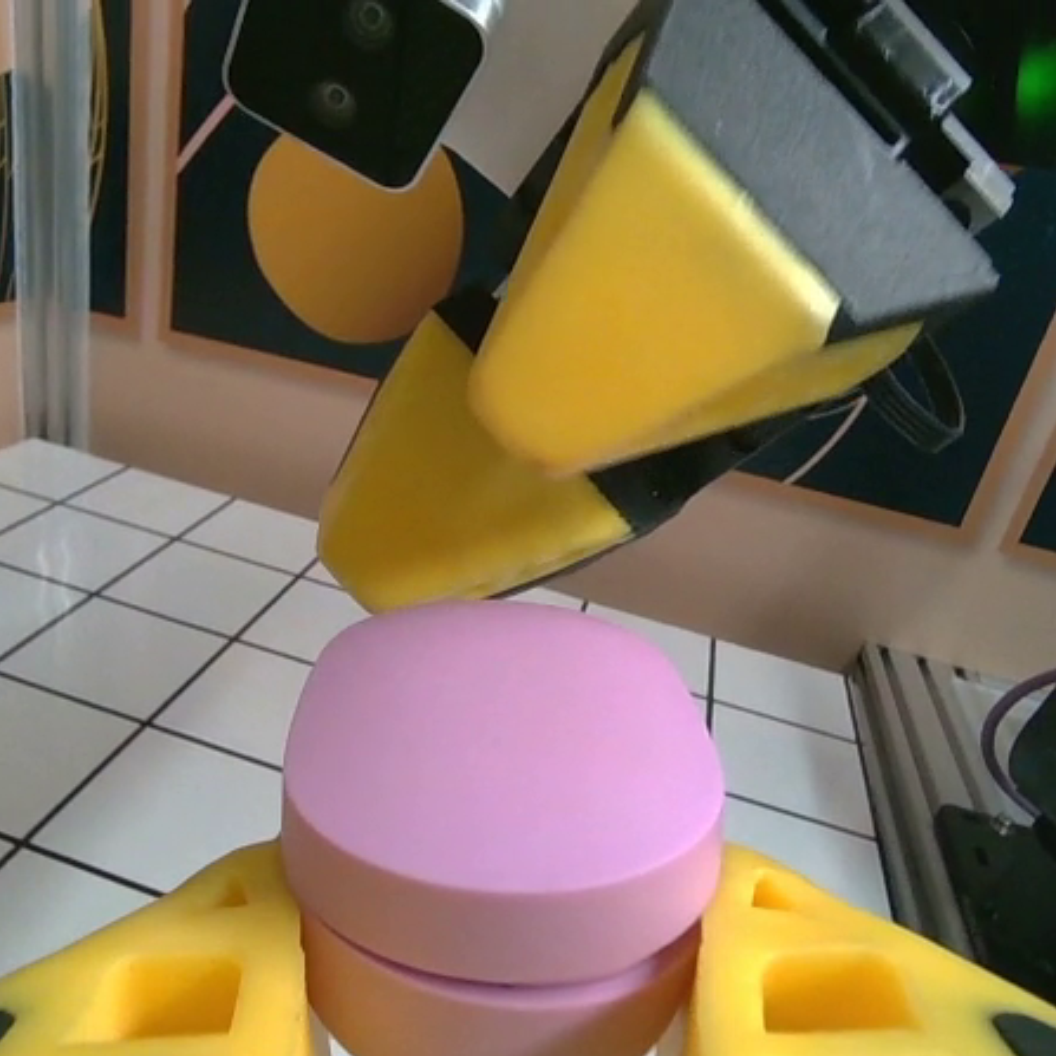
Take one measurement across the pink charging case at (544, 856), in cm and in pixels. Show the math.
Actual size ≈ 3.5 cm
Edges: (284, 856), (719, 856)
Apparent size = 719 - 284 = 435 px
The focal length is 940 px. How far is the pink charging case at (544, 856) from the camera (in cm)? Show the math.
Depth = focal length · actual size / apparent size = 940 · 3.5 / 435 = 7.6 cm
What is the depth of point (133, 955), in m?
0.069
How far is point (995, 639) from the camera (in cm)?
72.7
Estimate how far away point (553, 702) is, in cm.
8.3
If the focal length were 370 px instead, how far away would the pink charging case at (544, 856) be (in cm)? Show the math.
Depth = focal length · actual size / apparent size = 370 · 3.5 / 435 = 3.0 cm
